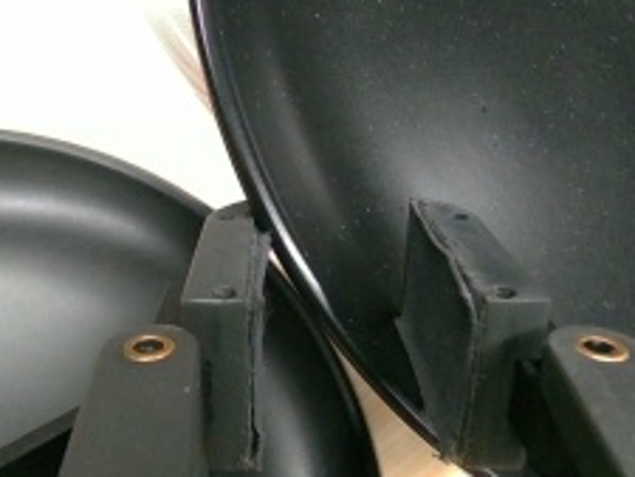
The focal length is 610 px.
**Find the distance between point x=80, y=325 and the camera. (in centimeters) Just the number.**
17.9

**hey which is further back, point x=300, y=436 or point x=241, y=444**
point x=300, y=436

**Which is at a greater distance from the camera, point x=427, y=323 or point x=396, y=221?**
point x=396, y=221

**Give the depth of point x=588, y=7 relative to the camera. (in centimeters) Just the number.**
18.5

